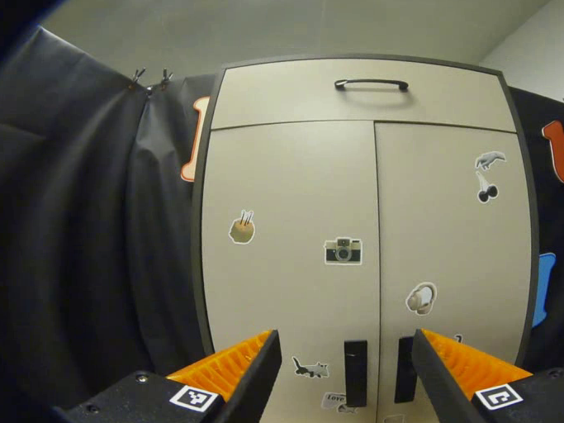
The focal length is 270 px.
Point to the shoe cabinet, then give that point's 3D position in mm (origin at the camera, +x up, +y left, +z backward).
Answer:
(314,187), at (34, -41, -335)

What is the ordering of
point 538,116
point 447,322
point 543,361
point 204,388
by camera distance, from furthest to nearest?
point 538,116 > point 543,361 > point 447,322 > point 204,388

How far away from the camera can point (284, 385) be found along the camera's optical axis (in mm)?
310

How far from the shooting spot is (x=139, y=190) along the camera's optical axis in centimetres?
71.4

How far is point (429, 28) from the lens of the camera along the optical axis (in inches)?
43.00

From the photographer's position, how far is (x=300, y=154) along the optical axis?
13.65 inches

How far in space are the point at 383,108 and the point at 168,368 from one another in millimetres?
959

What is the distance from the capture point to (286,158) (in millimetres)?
350

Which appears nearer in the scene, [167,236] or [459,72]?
[459,72]

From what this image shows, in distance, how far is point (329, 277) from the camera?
314 mm

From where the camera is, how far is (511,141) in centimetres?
27.6

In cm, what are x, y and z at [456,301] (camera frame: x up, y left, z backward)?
(-13.8, -22.2, -27.2)

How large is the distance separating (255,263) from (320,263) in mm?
85

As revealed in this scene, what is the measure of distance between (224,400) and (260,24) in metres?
1.986

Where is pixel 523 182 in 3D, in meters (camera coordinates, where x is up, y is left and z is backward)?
(0.054, -0.348, -0.264)

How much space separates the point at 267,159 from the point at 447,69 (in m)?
0.345

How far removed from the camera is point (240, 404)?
7.7 centimetres

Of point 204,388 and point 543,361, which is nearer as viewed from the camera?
point 204,388

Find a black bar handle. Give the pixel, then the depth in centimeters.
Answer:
(372, 81), 33.8 centimeters
